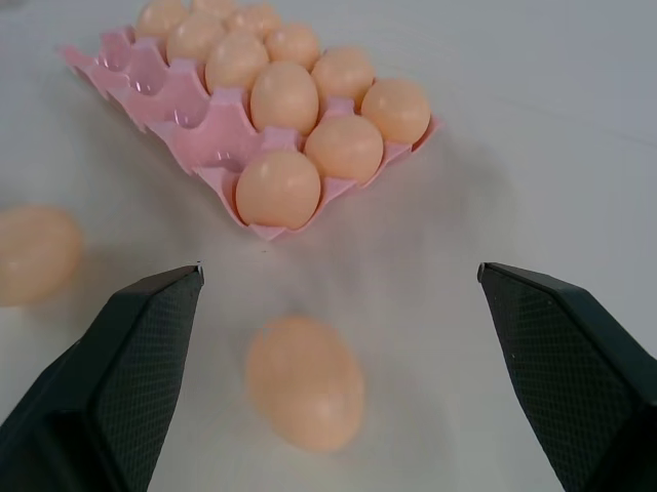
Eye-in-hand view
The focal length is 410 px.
which of the tan loose egg at pixel (304, 381) and the point at (566, 433) does the camera see from farther away
Reply in plain English.
Answer: Between the tan loose egg at pixel (304, 381) and the point at (566, 433), the one lying at greater depth is the tan loose egg at pixel (304, 381).
Quick one: depth of the point at (194, 67)? No need to be exact. Reply in plain English.
Answer: The distance from the camera to the point at (194, 67) is 0.25 m.
Is the point at (113, 376) more distant from the camera than 0.04 m? True or false?
Answer: true
Estimate depth: the point at (131, 103). No need to be exact. Reply in plain English.
Answer: From the lens, the point at (131, 103) is about 0.24 m away.
How far away does the point at (218, 88) sit from the point where this was shot? No need to be exact. Reply in plain English.
Answer: The picture puts the point at (218, 88) at a depth of 0.24 m.
How far is the point at (562, 340) from me, looking through this camera? No need to be exact. Reply in plain English.
Answer: By my estimate, the point at (562, 340) is 0.07 m from the camera.
